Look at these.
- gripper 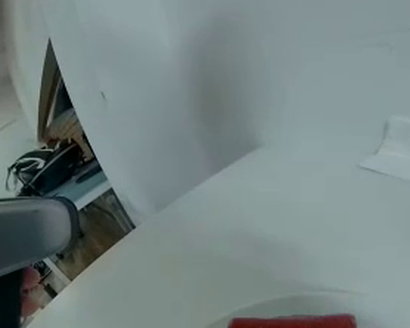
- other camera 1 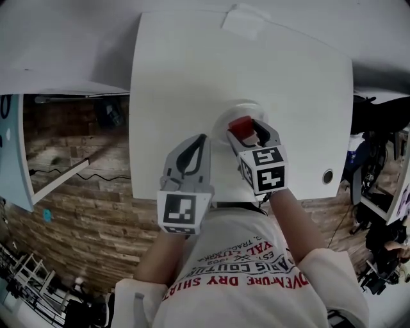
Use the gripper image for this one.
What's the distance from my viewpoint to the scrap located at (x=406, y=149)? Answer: 0.246 m
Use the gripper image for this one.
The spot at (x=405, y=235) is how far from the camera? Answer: 0.144 m
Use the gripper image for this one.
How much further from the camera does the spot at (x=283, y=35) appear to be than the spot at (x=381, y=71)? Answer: 0.104 m
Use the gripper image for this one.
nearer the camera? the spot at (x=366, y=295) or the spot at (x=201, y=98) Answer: the spot at (x=366, y=295)
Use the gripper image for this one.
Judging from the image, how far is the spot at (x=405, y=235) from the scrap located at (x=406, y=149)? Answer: 0.175 m
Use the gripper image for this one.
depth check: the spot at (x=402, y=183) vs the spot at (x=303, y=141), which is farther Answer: the spot at (x=303, y=141)
